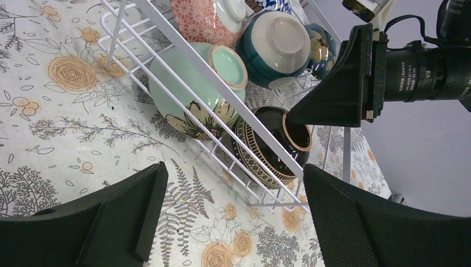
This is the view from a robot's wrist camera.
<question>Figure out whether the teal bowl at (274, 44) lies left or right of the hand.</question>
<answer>right</answer>
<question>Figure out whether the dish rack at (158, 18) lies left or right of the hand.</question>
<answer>left</answer>
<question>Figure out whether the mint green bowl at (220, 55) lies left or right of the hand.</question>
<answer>left</answer>
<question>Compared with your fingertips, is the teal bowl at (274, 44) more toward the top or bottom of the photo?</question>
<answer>top</answer>
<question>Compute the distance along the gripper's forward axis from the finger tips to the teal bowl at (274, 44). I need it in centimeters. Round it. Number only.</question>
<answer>22</answer>
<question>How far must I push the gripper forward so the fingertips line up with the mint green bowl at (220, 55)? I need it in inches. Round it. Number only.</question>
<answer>5</answer>
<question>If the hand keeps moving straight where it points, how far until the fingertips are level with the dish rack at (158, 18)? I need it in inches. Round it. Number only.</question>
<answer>3</answer>
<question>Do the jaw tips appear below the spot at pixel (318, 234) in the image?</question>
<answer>no</answer>
